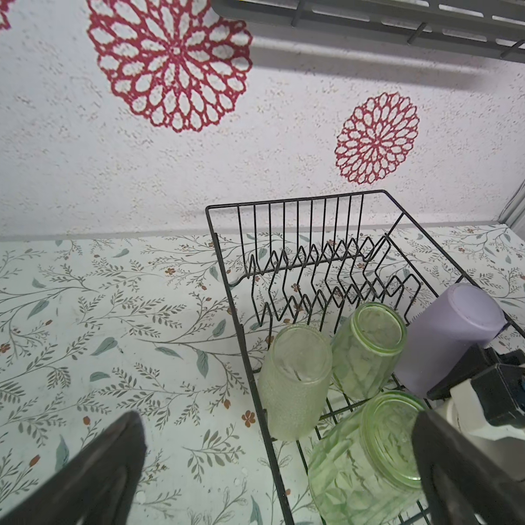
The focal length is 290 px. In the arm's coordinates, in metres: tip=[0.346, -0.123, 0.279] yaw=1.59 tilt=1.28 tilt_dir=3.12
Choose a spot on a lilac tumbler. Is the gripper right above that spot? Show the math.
Lilac tumbler: pixel (463, 320)
Spot straight below the gripper: below the image
Gap right in the image ≈ 0.210 m
Gap up in the image ≈ 0.145 m
Image right, in the arm's axes = (cos(yaw), sin(yaw)) = (cos(1.59), sin(1.59)) = (-0.019, 1.000)
Image up, in the arm's axes = (-sin(yaw), cos(yaw)) = (-1.000, -0.019)
Move = gap right × image right + gap up × image up = 0.210 × (-0.019, 1.000) + 0.145 × (-1.000, -0.019) = (-0.149, 0.207) m
Goal = tip + move = (0.346, -0.123) + (-0.149, 0.207) = (0.197, 0.084) m
Length of the move = √((-0.149)² + 0.207²) = 0.255 m
Lined up (within 0.02 m)? 0.255 ≥ 0.02, so no
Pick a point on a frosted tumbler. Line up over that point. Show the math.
Frosted tumbler: pixel (294, 378)
Spot straight below the gripper: below the image
Gap right in the image ≈ 0.034 m
Gap up in the image ≈ 0.086 m
Image right, in the arm's axes = (cos(yaw), sin(yaw)) = (cos(1.59), sin(1.59)) = (-0.019, 1.000)
Image up, in the arm's axes = (-sin(yaw), cos(yaw)) = (-1.000, -0.019)
Move = gap right × image right + gap up × image up = 0.034 × (-0.019, 1.000) + 0.086 × (-1.000, -0.019) = (-0.087, 0.032) m
Goal = tip + move = (0.346, -0.123) + (-0.087, 0.032) = (0.259, -0.091) m
Length of the move = √((-0.087)² + 0.032²) = 0.093 m
Lined up before the move (within 0.02 m)? 0.093 ≥ 0.02, so no
